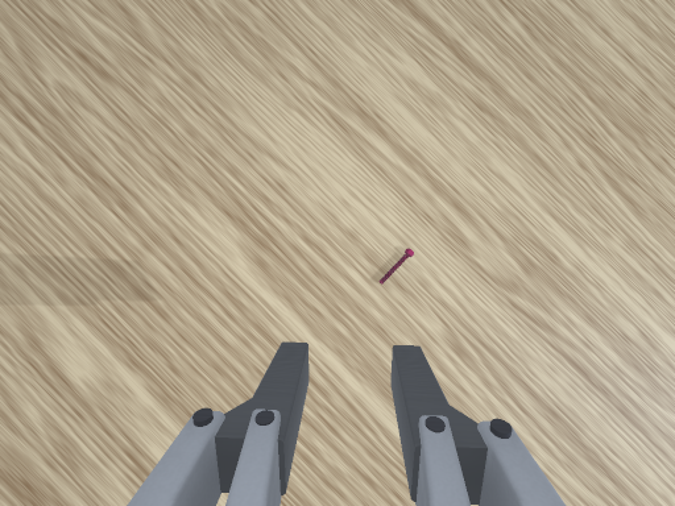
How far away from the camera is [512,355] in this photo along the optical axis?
0.637 feet

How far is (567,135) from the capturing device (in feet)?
0.72

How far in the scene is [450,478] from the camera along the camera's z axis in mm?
63

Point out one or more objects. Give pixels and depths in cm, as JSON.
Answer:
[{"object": "bolt", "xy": [397, 265], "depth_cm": 19.0}]

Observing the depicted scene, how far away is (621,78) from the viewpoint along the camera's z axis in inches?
9.16

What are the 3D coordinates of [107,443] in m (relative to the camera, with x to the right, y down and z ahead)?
(-0.114, 0.094, 0.162)

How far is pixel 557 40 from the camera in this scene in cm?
23.0

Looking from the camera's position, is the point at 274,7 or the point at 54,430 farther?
the point at 274,7

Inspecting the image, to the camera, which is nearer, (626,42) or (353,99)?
(353,99)

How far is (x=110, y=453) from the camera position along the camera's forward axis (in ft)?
0.53

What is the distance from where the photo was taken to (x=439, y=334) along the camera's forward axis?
19.1 centimetres

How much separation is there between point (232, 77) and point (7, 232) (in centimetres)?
14.7

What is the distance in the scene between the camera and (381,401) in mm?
181

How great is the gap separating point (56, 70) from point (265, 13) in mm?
125

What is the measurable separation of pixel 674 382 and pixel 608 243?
94mm

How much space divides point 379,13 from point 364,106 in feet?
0.22

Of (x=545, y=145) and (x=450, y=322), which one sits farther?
(x=545, y=145)

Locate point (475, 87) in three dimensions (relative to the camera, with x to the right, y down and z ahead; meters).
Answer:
(0.091, -0.109, 0.217)
